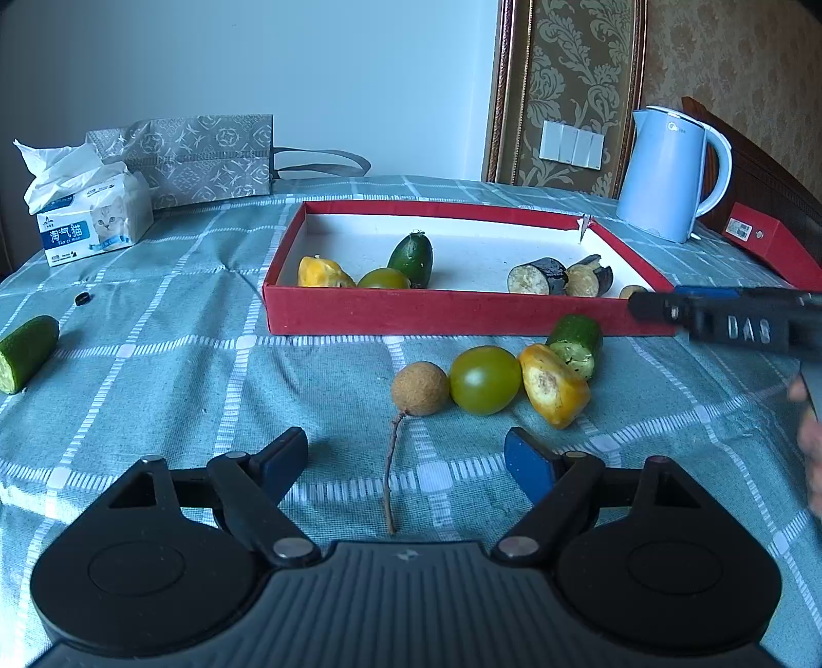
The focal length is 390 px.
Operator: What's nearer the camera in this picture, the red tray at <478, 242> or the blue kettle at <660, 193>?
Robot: the red tray
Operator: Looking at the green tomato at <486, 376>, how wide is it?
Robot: Maybe 3.4 centimeters.
